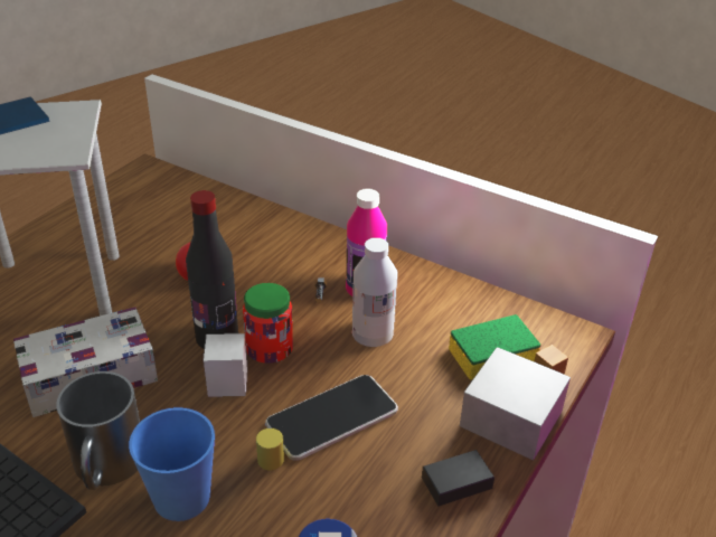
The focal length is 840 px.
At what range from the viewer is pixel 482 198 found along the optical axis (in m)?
1.251

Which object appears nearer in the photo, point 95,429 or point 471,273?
point 95,429

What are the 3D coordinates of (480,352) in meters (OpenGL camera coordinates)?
(0.160, -0.111, -1.108)

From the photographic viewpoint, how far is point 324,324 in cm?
119.5

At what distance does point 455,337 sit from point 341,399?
0.180 m

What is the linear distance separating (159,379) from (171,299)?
0.544ft

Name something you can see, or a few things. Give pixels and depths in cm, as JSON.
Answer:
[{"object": "cylinder", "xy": [270, 449], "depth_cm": 96.5}, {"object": "tile", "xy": [12, 115], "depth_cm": 111.0}, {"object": "block", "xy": [458, 478], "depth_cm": 96.0}]

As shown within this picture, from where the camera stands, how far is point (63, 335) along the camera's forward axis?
107.9cm

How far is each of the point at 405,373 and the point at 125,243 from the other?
51.8 cm

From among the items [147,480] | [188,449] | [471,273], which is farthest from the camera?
[471,273]

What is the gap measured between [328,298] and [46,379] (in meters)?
0.415

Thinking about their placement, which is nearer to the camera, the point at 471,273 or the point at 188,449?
the point at 188,449

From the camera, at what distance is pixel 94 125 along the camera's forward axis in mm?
1107

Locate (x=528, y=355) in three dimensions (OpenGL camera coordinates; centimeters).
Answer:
(22.7, -11.5, -112.7)

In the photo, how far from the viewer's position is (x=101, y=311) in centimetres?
118.3

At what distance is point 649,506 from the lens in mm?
1928

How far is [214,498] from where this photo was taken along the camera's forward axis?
95.5cm

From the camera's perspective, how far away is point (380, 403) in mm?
1068
